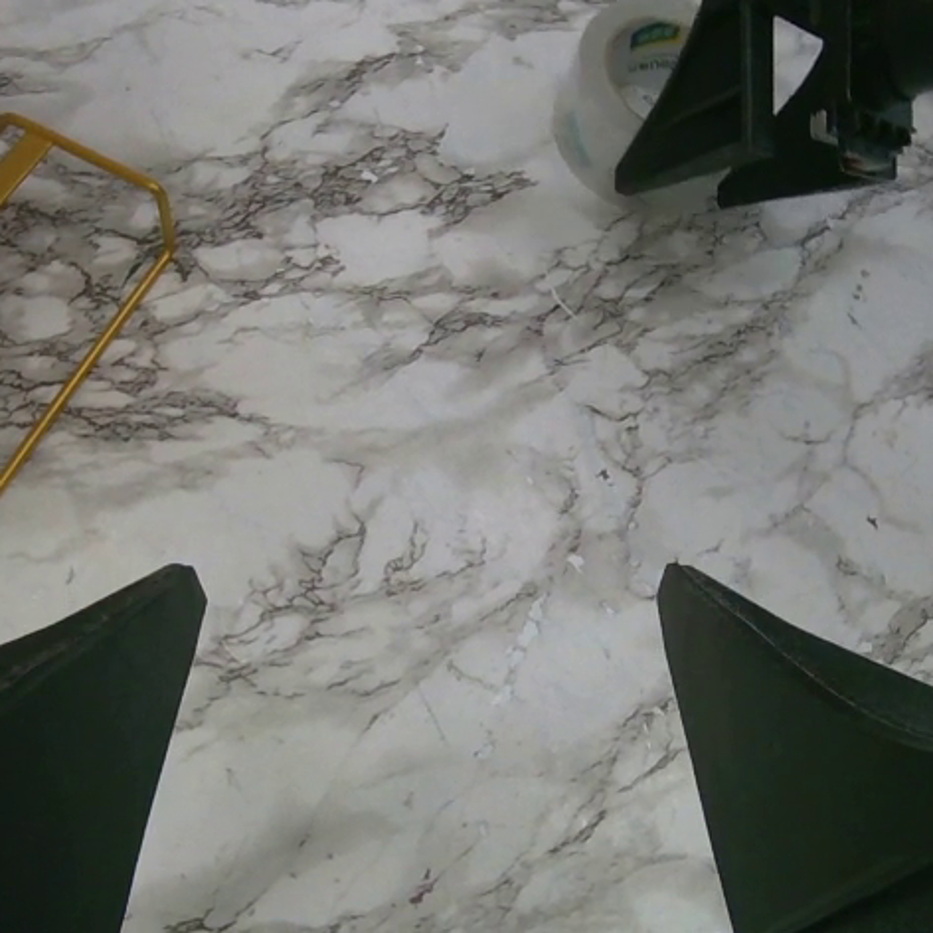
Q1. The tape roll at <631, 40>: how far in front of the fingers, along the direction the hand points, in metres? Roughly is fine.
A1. approximately 0.36 m

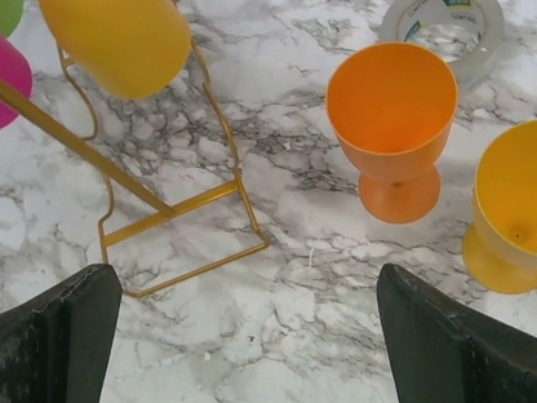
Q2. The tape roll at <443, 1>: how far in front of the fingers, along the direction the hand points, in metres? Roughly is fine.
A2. approximately 0.39 m

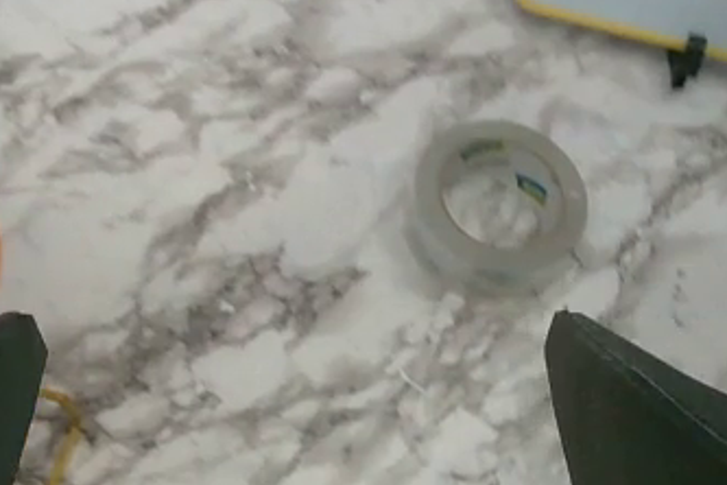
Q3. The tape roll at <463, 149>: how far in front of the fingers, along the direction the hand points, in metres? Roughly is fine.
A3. approximately 0.31 m

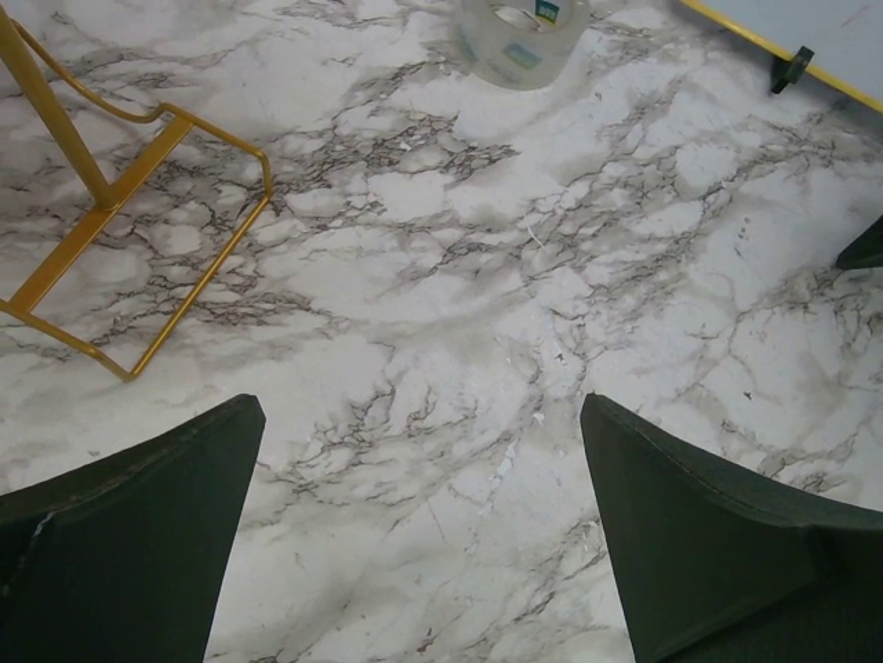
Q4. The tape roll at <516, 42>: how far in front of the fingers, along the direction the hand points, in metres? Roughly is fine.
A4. approximately 0.36 m

